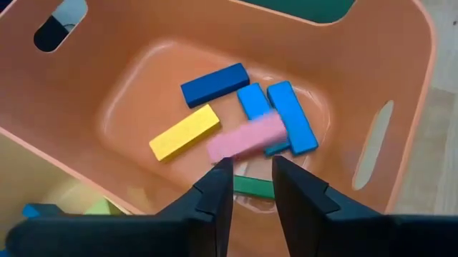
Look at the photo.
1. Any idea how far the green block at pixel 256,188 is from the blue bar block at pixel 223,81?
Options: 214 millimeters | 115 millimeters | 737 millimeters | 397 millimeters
115 millimeters
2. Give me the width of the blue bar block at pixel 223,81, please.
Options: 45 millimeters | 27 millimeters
27 millimeters
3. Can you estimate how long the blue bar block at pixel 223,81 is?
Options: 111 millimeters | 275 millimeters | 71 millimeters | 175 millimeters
71 millimeters
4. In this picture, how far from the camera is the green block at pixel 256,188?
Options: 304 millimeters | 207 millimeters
207 millimeters
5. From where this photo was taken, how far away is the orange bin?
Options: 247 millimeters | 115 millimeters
247 millimeters
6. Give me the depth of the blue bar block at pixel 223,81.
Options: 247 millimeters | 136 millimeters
247 millimeters
